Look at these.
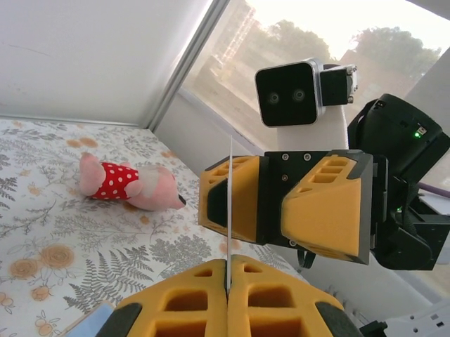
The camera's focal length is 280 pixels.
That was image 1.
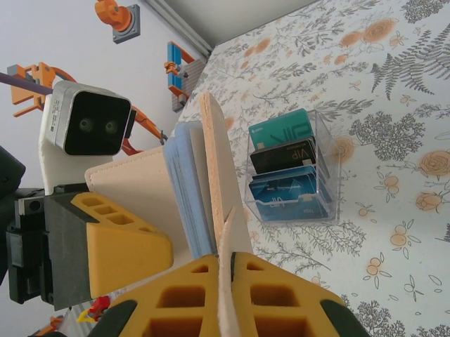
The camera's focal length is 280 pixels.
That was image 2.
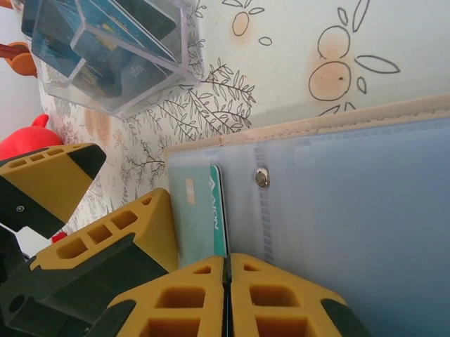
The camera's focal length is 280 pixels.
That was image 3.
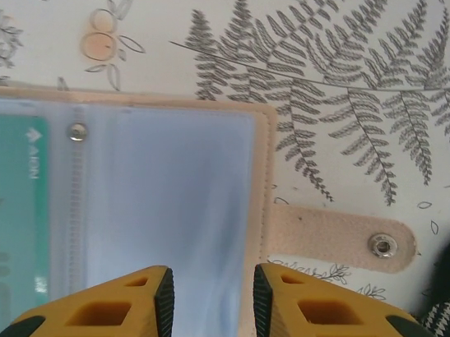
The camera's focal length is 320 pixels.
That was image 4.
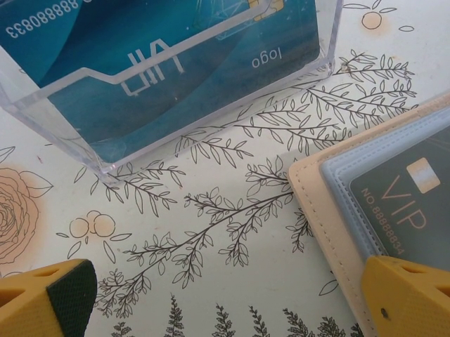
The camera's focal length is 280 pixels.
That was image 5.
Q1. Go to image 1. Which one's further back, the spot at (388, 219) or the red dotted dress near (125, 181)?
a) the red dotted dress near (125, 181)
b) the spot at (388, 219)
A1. a) the red dotted dress near (125, 181)

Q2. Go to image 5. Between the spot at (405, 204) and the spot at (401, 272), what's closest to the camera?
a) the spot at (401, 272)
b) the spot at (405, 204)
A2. a) the spot at (401, 272)

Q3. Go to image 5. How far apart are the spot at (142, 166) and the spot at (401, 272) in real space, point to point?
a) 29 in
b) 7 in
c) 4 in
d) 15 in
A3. c) 4 in

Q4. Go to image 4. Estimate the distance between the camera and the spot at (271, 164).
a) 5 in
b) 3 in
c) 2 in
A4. a) 5 in

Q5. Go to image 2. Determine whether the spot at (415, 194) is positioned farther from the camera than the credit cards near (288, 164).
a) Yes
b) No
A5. b) No

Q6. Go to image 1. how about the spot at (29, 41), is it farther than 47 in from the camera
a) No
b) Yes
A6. a) No

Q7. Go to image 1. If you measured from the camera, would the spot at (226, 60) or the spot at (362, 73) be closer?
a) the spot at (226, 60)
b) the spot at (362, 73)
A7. b) the spot at (362, 73)

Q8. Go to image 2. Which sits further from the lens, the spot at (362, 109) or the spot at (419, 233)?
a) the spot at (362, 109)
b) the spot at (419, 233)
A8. a) the spot at (362, 109)

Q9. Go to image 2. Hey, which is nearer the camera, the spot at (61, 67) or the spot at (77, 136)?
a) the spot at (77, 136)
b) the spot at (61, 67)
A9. a) the spot at (77, 136)

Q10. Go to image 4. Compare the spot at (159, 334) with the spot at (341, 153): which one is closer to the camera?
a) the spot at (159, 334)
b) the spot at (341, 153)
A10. a) the spot at (159, 334)

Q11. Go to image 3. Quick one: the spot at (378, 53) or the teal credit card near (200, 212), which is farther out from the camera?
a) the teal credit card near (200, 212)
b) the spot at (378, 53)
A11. a) the teal credit card near (200, 212)

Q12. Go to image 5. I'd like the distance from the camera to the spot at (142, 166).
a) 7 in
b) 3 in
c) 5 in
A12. c) 5 in

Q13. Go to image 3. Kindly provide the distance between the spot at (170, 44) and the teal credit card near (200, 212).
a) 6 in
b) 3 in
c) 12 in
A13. b) 3 in

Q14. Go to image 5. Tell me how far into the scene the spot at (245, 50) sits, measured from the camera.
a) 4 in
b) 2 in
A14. a) 4 in

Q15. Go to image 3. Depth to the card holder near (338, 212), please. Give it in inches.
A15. 3 in

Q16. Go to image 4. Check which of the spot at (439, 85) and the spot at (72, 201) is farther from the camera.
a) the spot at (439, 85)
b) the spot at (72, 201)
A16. a) the spot at (439, 85)

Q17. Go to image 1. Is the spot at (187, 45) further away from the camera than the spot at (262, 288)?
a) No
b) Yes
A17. b) Yes

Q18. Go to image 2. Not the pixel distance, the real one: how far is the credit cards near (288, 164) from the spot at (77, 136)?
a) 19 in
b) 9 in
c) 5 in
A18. b) 9 in

